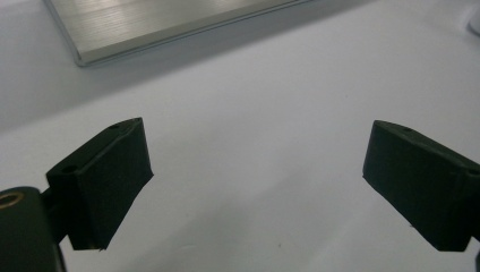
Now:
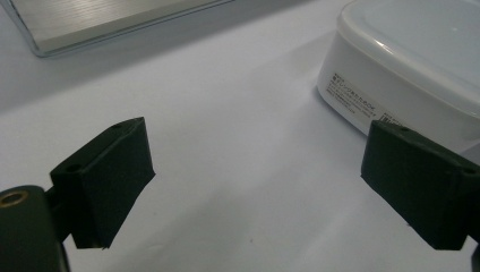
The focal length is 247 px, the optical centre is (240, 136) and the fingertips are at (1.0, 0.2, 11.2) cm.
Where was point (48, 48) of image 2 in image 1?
[89, 58]
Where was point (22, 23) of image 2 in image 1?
[68, 36]
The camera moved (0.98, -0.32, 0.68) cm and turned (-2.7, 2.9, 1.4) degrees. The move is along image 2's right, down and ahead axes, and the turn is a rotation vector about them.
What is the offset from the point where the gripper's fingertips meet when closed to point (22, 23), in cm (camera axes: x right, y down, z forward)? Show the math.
Same point in image 1: (68, 36)
Lens distortion: small
Corrected for the turn = (68, 36) rotated by (2.7, -2.9, -1.4) degrees = (42, 23)
Parallax in x = 42 − 22 = 20 px
Pixels from centre = 42 − 240 = -198 px
Depth = (focal length × move right − pixels from centre × move ahead) / parallax = (247 × 0.98 − (-198) × 0.68) / 20 = (242.06 − (-134.64)) / 20 = 376.7 / 20 = 18.8 cm
Right of the camera ≈ -16.8 cm
Down from the camera ≈ -8.7 cm
Offset = (right, down, depth) − fingertips = (-16.8, -8.7, 18.8) − (1.0, 0.2, 11.2) = (-17.8, -8.9, 7.6) cm
Is that point where the fingertips would close? no
